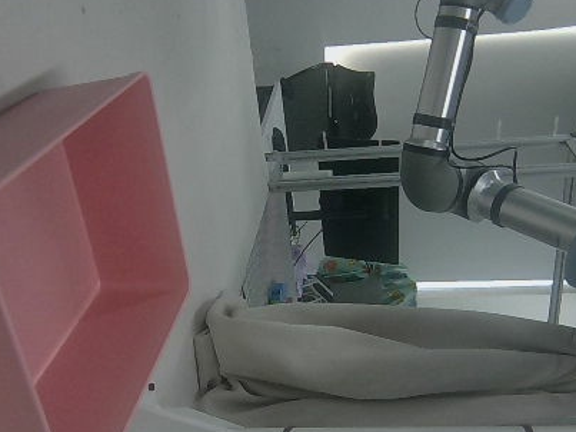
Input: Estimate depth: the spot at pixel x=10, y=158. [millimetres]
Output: Its depth is about 414 mm.
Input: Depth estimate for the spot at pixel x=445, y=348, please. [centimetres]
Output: Looks like 104.6 cm.
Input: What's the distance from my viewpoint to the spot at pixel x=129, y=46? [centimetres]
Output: I'd say 86.4 cm.
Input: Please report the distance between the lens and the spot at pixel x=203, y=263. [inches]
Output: Looks like 45.0 in.
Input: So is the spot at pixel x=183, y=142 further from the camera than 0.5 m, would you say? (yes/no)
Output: Yes
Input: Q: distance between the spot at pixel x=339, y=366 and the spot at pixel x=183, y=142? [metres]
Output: Estimated: 0.436 m.
